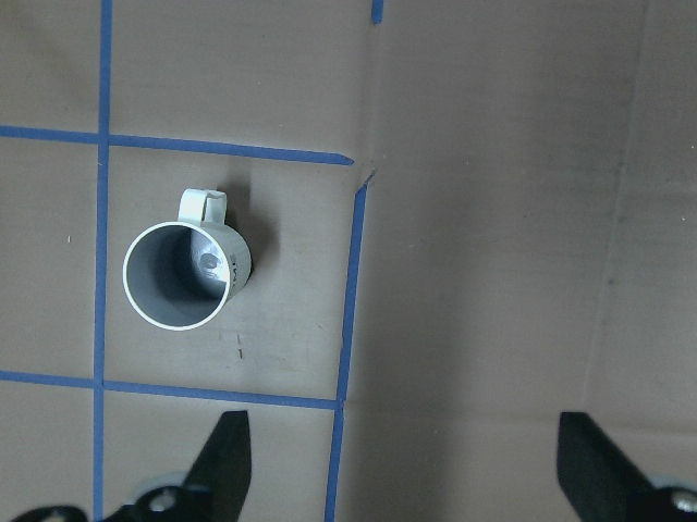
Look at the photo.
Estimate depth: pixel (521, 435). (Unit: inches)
About 19.9 in

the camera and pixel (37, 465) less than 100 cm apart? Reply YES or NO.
YES

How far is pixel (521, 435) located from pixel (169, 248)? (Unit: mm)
About 385 mm

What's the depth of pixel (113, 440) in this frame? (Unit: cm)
About 51.0 cm

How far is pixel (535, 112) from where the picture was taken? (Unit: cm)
About 46.1 cm

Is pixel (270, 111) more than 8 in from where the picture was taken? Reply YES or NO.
YES

